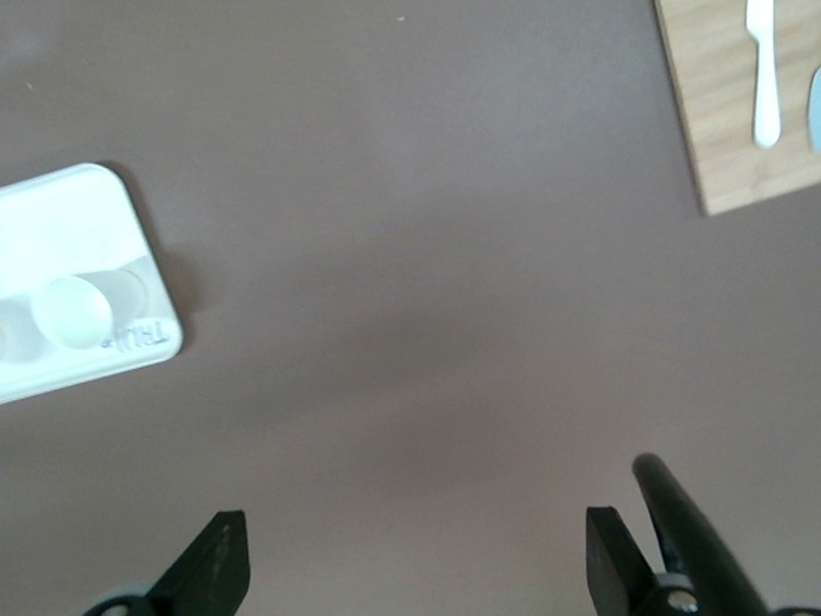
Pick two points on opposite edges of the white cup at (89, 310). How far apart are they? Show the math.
True span ≈ 7.0 cm
Edges: (84, 273), (94, 345)
Span in the image = √((94 − 84)² + (345 − 273)²) = 73 px
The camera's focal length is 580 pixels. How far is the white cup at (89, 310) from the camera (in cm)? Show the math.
Distance from the camera = focal length × true span / span in the image = 580 × 7.0 / 73 = 55.6 cm
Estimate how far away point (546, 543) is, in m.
0.68
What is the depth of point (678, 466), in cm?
64.7
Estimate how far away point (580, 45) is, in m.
0.54
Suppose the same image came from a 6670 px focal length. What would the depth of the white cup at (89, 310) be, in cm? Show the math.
Distance from the camera = focal length × true span / span in the image = 6670 × 7.0 / 73 = 639.6 cm
